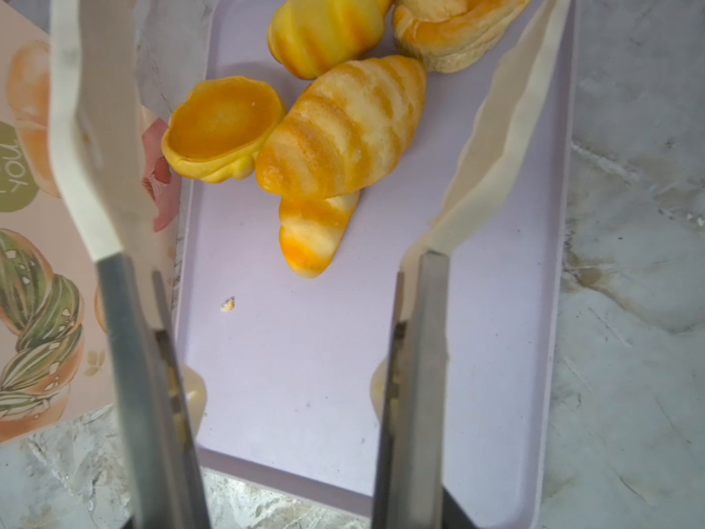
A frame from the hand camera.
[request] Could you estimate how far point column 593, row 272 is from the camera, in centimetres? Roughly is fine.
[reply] Roughly 24 centimetres.
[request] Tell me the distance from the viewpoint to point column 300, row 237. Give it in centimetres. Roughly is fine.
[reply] Roughly 24 centimetres.
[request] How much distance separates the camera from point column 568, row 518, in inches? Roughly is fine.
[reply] Roughly 9 inches.
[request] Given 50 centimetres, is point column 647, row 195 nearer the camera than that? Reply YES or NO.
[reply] YES.
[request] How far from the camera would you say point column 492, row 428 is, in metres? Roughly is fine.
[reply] Roughly 0.24 metres.
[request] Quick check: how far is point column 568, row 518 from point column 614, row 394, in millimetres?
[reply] Roughly 78 millimetres.
